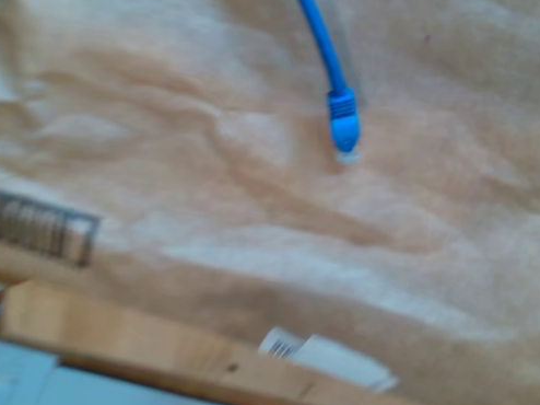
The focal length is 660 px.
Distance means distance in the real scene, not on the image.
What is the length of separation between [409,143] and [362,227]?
5.1 centimetres

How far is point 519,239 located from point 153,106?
19.9 centimetres

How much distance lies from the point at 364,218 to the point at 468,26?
107 millimetres

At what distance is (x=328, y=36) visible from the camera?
281 mm

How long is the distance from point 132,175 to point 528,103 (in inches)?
7.55

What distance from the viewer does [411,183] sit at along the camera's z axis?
0.331m

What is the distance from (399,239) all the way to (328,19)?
0.400 feet

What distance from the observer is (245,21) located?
295 mm

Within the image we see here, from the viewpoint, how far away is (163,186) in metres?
0.334

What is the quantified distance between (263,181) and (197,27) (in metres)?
0.080

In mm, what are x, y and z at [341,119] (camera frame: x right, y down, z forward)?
(32, -37, 296)

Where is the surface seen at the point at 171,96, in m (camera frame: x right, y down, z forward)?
(-0.045, -0.049, 0.307)

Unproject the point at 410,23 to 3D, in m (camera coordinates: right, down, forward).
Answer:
(0.061, -0.078, 0.289)

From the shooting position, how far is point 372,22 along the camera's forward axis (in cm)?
29.0

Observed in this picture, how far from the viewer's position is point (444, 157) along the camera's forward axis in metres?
0.323

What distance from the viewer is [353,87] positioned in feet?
1.009

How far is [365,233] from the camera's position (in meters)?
0.346

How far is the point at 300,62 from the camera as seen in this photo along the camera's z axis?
30.4 cm
